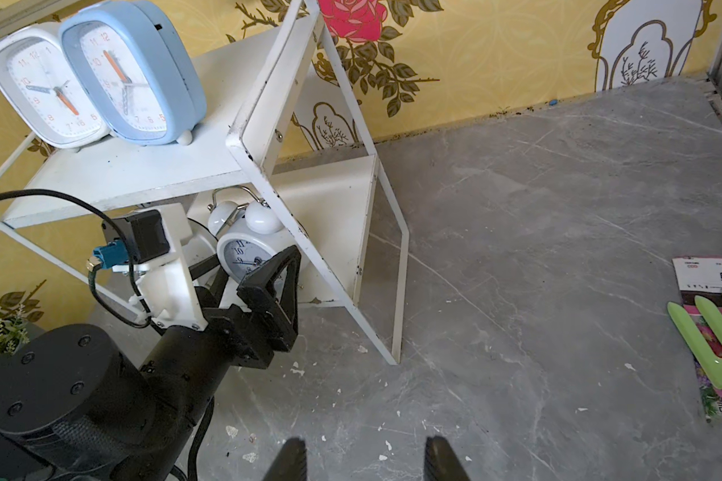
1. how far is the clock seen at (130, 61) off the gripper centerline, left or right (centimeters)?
16.5 cm left.
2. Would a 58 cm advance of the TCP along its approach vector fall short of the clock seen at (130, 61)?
no
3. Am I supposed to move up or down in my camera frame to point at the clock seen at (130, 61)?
Move up in the image.
